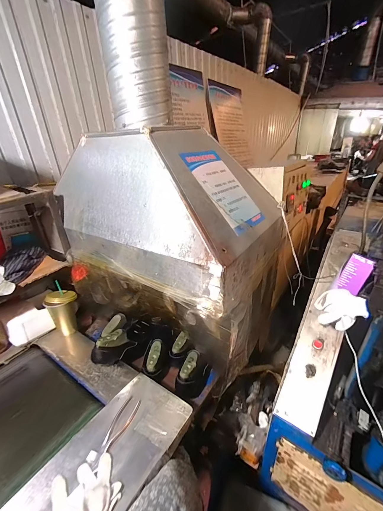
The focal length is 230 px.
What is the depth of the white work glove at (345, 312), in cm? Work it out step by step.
Opposite edges: (315, 308), (367, 308)
Real size ~ 15.5 cm
Apparent size = 367 - 315 = 52 px
Distance = focal length * real size / apparent size = 230 * 15.5 / 52 = 68.6 cm
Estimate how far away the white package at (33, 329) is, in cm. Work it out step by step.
Opposite edges: (8, 340), (52, 318)
Real size ~ 19.3 cm
Apparent size = sqrt((52 - 8)**2 + (340 - 318)**2) = 49 px
Distance = focal length * real size / apparent size = 230 * 19.3 / 49 = 90.6 cm
